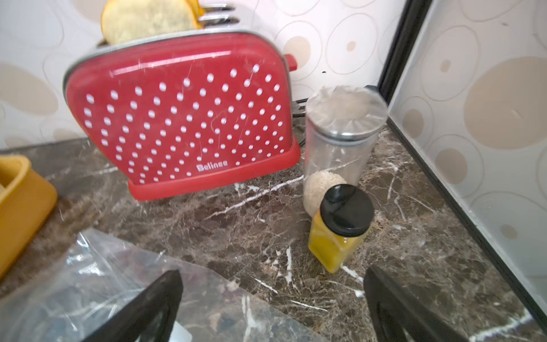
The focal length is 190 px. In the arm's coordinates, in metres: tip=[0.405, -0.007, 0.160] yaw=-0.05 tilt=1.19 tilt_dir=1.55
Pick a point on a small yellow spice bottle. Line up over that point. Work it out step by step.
Small yellow spice bottle: pixel (340, 230)
Going straight down, the gripper lands at: (285, 318)
Offset right in the picture ≈ 0.051 m
Offset up in the picture ≈ 0.045 m
Picture right, in the arm's axes = (cos(yaw), sin(yaw)) = (cos(-0.05), sin(-0.05)) = (0.999, -0.050)
Picture up, in the arm's axes = (-sin(yaw), cos(yaw)) = (0.050, 0.999)
Move = offset right × picture right + offset up × picture up = 0.051 × (0.999, -0.050) + 0.045 × (0.050, 0.999) = (0.053, 0.042) m
Target = tip + move = (0.405, -0.007) + (0.053, 0.042) = (0.458, 0.035) m
Length of the move = √(0.053² + 0.042²) = 0.068 m
Already lined up (within 0.02 m)? 0.068 ≥ 0.02, so no
